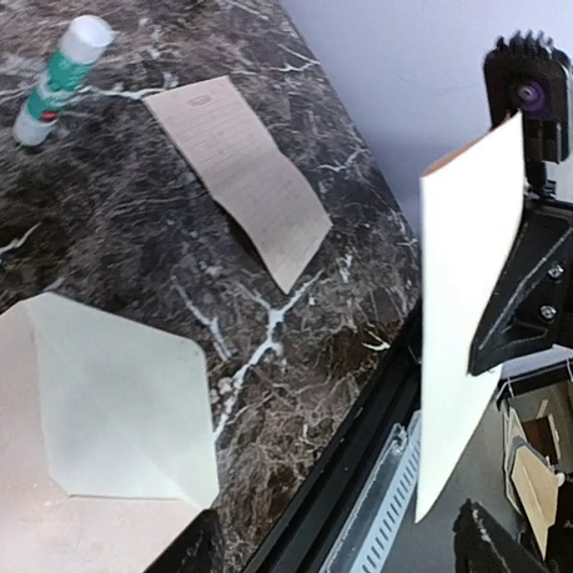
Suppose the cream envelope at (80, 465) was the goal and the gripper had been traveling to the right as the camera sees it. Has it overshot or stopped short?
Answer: overshot
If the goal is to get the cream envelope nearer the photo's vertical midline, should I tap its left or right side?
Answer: left
